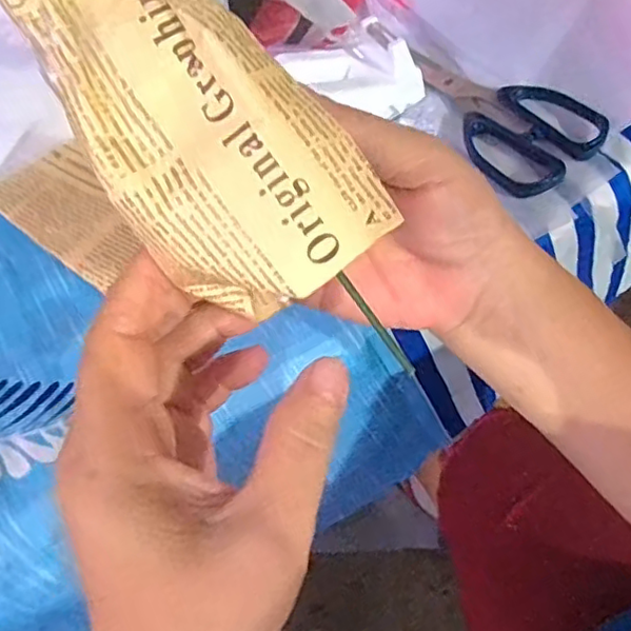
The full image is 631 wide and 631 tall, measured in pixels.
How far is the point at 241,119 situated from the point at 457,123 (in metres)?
0.25

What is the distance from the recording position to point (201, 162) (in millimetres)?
173

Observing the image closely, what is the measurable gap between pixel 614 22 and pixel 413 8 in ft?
0.45

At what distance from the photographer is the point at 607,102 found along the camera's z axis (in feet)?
1.16

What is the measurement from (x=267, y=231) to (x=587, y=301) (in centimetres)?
14.6

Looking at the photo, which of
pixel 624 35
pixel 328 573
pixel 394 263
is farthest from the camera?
pixel 328 573

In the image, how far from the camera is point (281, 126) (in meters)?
0.17

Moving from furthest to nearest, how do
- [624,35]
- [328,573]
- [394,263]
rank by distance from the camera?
[328,573]
[624,35]
[394,263]

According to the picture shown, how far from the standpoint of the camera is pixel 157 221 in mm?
179

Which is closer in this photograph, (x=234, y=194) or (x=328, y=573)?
(x=234, y=194)

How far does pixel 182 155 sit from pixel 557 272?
0.15m

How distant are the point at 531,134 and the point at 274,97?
24.0 centimetres

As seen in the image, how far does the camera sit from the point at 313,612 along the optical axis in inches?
36.56

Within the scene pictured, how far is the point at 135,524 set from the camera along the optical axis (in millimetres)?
173

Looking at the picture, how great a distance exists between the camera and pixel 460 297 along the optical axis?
0.769ft

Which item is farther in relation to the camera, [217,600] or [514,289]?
[514,289]

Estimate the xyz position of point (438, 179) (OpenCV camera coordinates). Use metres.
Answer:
(0.042, -0.046, 0.208)

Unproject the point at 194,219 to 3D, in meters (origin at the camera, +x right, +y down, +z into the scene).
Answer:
(-0.030, -0.026, 0.175)

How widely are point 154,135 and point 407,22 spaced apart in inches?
12.22

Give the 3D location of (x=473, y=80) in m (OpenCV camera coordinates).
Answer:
(0.104, -0.154, 0.402)

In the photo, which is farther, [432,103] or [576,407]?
[432,103]

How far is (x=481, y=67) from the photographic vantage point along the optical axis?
398mm

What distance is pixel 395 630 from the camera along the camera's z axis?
0.90m
